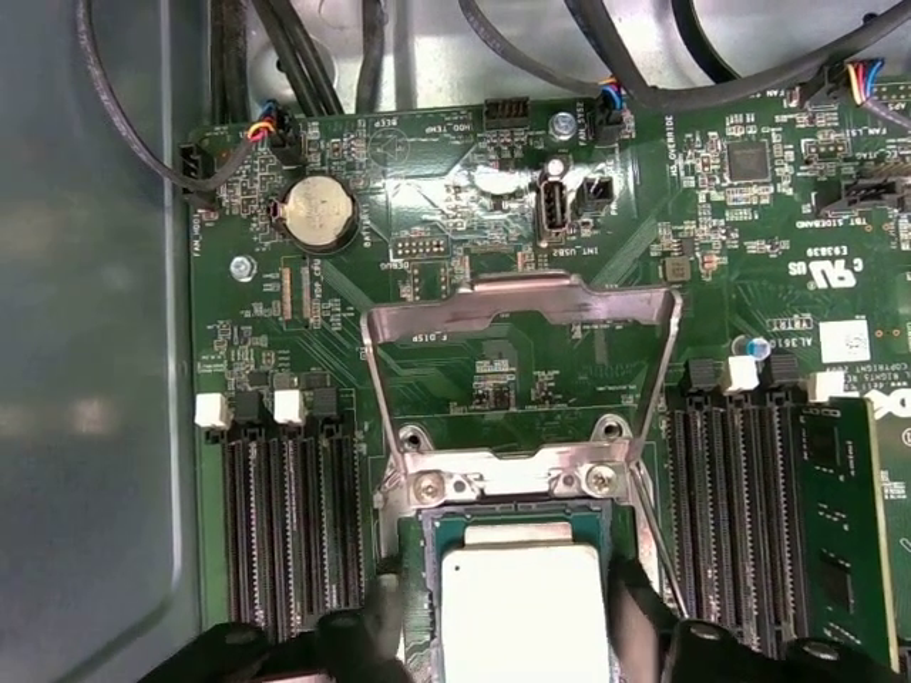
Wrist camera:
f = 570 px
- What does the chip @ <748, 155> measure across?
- 1.1 cm
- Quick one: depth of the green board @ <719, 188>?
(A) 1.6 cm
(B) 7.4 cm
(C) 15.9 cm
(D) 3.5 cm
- C
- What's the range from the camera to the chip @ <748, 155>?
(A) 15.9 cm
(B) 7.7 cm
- A
